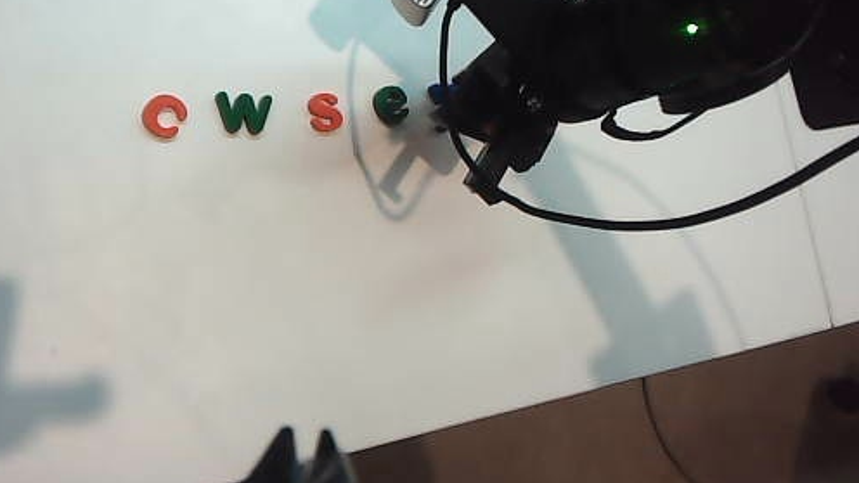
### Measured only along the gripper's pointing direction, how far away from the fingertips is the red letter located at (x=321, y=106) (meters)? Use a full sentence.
The red letter located at (x=321, y=106) lies ahead of the gripper tips, along the gripper axis, by 0.366 m.

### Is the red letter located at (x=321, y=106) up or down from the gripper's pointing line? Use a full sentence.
To aim directly at the red letter located at (x=321, y=106), the end effector must shift, in its own frame, down.

